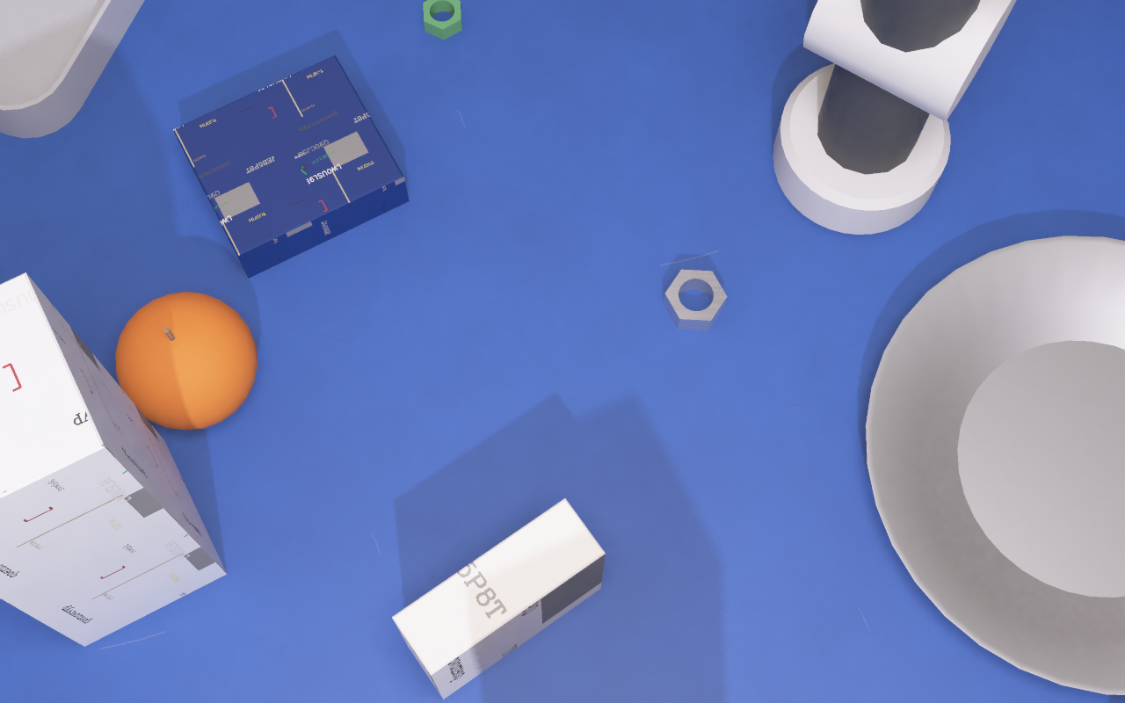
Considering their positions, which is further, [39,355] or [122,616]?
[122,616]

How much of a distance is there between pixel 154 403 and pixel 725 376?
0.865ft

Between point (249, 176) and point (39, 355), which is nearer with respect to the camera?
point (39, 355)

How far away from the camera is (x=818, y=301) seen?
739 millimetres

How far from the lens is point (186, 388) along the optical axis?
0.669 m

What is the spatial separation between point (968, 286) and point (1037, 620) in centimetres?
15.8

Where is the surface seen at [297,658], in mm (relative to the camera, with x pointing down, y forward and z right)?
(137, 678, -118)

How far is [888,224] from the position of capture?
740mm

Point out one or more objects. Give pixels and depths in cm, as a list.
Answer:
- nut (699, 284): 73.4 cm

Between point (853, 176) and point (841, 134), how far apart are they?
2.8cm

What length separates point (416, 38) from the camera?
79.0cm

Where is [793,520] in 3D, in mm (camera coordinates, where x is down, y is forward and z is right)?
(78, 701, 106)

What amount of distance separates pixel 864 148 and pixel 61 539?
390 mm

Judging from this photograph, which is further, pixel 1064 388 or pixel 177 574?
pixel 1064 388

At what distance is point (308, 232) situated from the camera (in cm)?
73.1

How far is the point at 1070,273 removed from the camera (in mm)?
727

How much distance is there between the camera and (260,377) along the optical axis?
725 millimetres

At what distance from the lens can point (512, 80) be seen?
0.781 metres
